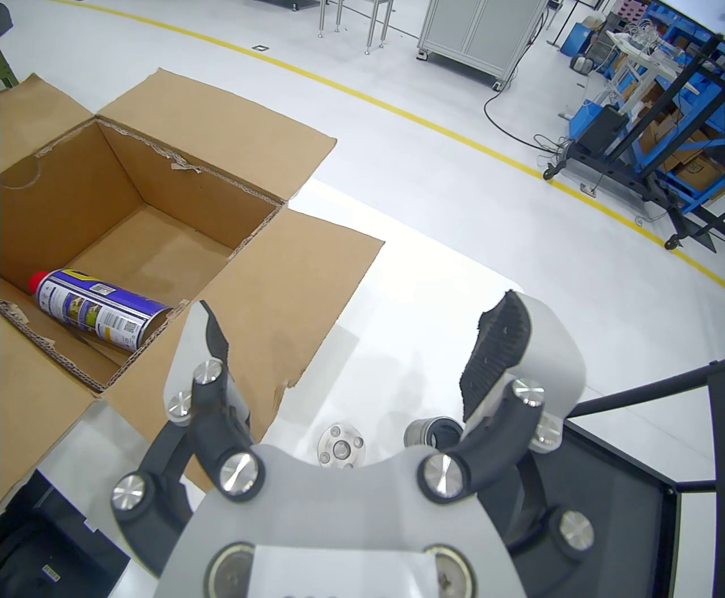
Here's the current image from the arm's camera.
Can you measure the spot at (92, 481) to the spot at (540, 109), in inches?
143.5 in
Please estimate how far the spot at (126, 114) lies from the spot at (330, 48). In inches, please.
114.9 in
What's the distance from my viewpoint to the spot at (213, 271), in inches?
16.3 in
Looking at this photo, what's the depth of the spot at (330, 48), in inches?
94.9 in
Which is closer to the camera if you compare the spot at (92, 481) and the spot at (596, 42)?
the spot at (92, 481)
